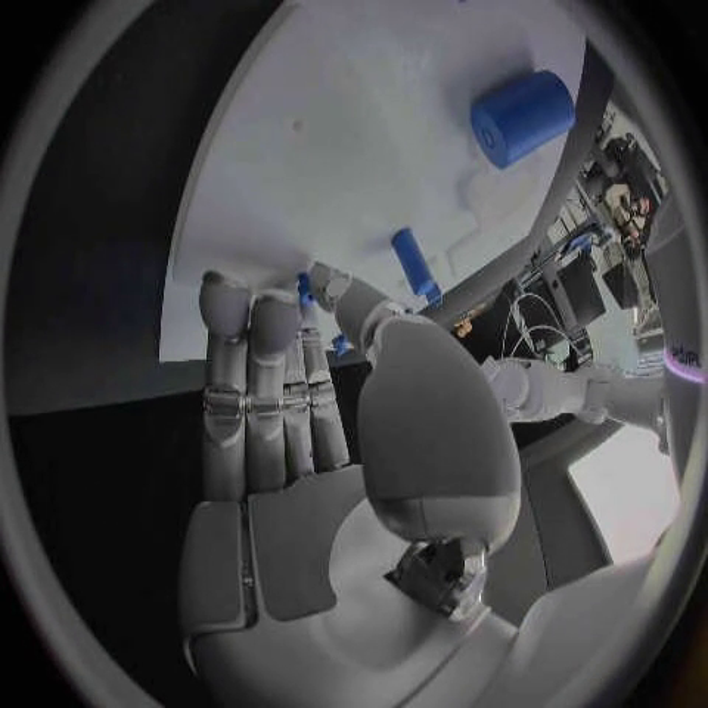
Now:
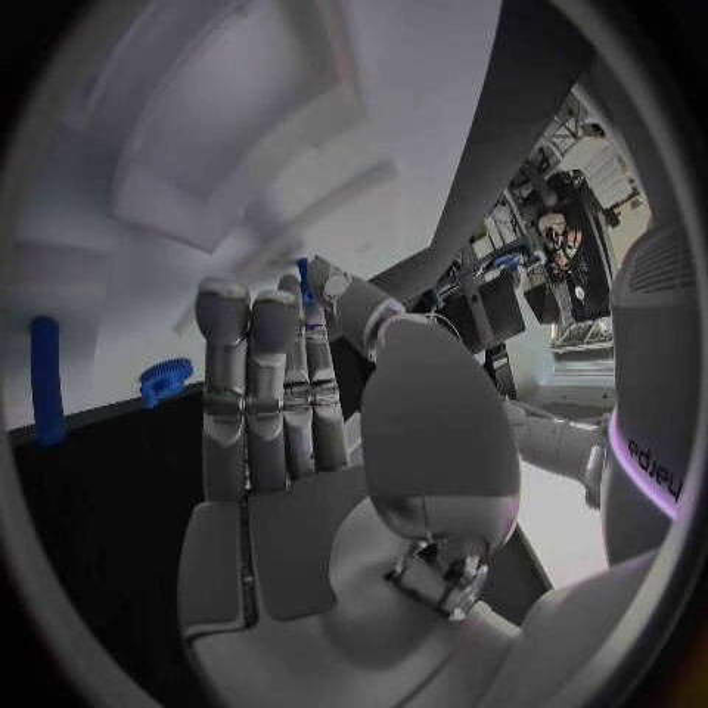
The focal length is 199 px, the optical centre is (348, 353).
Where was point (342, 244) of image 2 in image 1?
[495, 235]
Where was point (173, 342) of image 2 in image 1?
[391, 294]
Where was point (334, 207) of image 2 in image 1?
[501, 216]
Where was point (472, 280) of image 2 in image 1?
[552, 266]
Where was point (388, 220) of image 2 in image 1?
[515, 221]
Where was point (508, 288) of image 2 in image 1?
[587, 271]
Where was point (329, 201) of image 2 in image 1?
[501, 213]
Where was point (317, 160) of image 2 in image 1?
[505, 196]
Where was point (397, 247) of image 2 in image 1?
[512, 237]
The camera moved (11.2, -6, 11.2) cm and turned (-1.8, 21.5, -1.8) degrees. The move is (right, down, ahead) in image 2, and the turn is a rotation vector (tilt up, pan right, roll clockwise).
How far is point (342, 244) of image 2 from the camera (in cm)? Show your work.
In image 1: (495, 235)
Lens distortion: too large to triangulate
Depth by eye ≈ 13.9 cm
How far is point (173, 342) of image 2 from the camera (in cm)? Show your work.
In image 1: (391, 294)
Lens distortion: too large to triangulate
Depth by eye ≈ 12.9 cm
